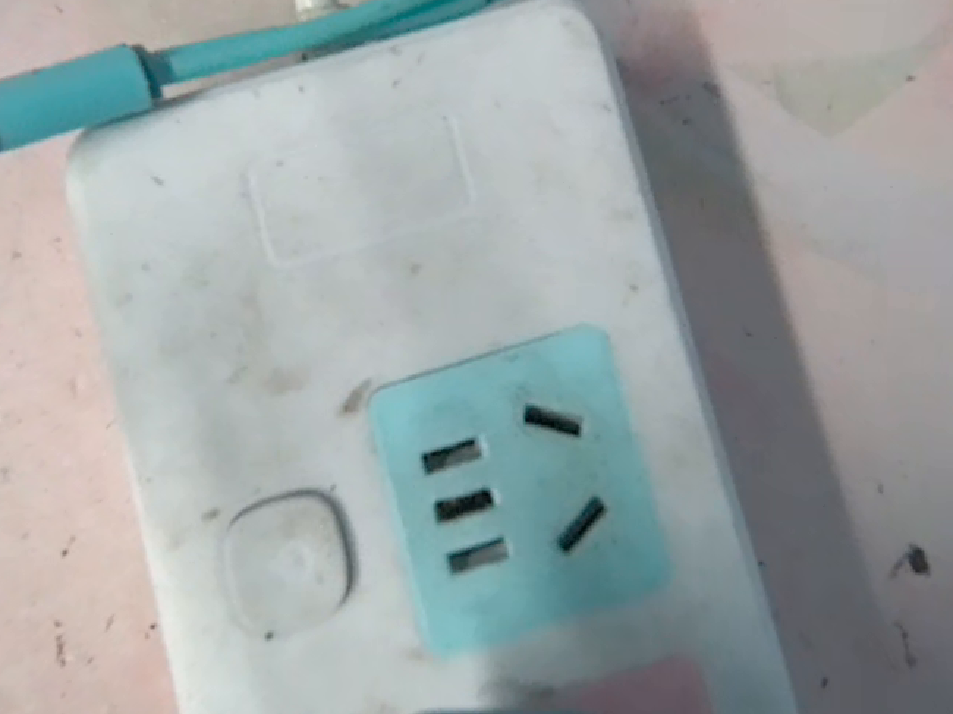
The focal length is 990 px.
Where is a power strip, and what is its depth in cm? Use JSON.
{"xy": [430, 469], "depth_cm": 13.1}
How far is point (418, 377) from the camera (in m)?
0.131
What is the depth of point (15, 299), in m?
0.162
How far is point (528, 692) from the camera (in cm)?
12.6
